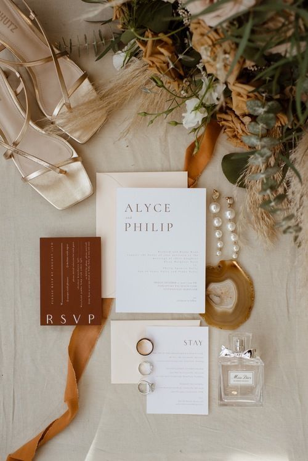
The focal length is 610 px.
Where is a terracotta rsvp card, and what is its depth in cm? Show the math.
Position in the image: (70, 280)
Edges: (69, 237), (71, 324)
Span in the image = sqrt((71 - 69)^2 + (324 - 237)^2) = 87 px
Physical span: about 12.6 cm
Distance from the camera = focal length * physical span / span in the image = 610 * 12.6 / 87 = 88.3 cm
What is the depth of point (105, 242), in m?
0.88
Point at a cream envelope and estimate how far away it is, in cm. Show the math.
Position in the image: (109, 213)
Edges: (102, 296), (140, 173)
Span in the image = sqrt((140 - 102)^2 + (296 - 173)^2) = 129 px
Physical span: about 18.5 cm
Distance from the camera = focal length * physical span / span in the image = 610 * 18.5 / 129 = 87.5 cm
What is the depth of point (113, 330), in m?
0.89
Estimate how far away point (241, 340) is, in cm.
85.1
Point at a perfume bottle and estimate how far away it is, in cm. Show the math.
Position in the image: (240, 373)
Edges: (238, 333), (242, 405)
Span in the image = sqrt((242 - 238)^2 + (405 - 333)^2) = 72 px
Physical span: about 10.2 cm
Distance from the camera = focal length * physical span / span in the image = 610 * 10.2 / 72 = 86.4 cm
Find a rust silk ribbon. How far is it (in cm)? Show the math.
Position in the image: (201, 154)
Edges: (188, 186), (215, 121)
Span in the image = sqrt((215 - 188)^2 + (186 - 121)^2) = 70 px
Physical span: about 10.0 cm
Distance from the camera = focal length * physical span / span in the image = 610 * 10.0 / 70 = 87.1 cm
